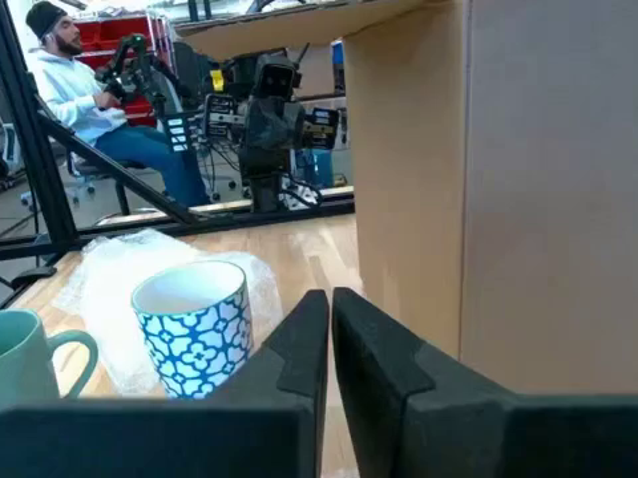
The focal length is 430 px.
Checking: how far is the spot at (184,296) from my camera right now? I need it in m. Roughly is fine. I'd estimate 0.35 m.
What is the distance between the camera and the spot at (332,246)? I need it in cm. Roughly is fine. Approximately 62 cm.
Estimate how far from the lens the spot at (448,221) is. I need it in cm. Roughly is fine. Estimated at 23 cm.
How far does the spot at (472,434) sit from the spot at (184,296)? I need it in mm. Looks like 330 mm.
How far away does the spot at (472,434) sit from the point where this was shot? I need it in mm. 41 mm or so.
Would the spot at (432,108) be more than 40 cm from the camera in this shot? Nope.
